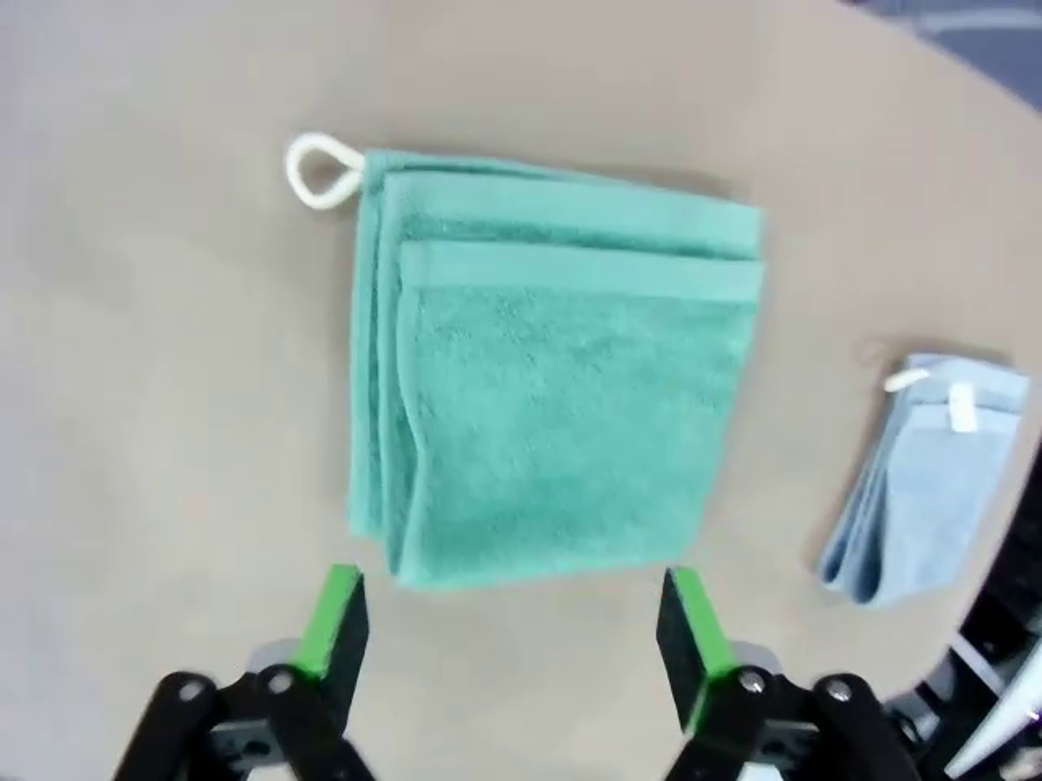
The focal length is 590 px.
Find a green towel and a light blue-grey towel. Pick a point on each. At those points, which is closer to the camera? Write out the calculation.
Green towel: pixel (551, 326), depth ~ 23.3 cm
Light blue-grey towel: pixel (917, 505), depth ~ 34.3 cm
Depths: 23.3 < 34.3
Answer: green towel
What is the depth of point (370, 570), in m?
0.291
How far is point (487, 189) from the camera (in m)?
0.212
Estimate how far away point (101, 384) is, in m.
0.220
